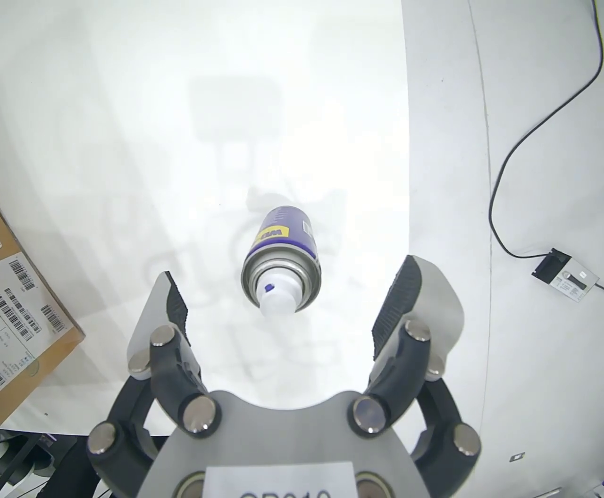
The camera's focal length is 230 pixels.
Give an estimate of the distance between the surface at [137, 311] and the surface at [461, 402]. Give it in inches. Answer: Best guess: 61.6 in.
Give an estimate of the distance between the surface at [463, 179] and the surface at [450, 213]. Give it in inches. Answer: Best guess: 4.4 in.
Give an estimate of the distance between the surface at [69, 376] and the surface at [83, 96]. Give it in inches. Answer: Best guess: 14.3 in.
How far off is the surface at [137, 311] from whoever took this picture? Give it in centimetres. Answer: Its depth is about 25.2 cm.
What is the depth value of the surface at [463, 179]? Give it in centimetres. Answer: Close to 68.9 cm.
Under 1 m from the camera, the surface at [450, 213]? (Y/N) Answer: Y
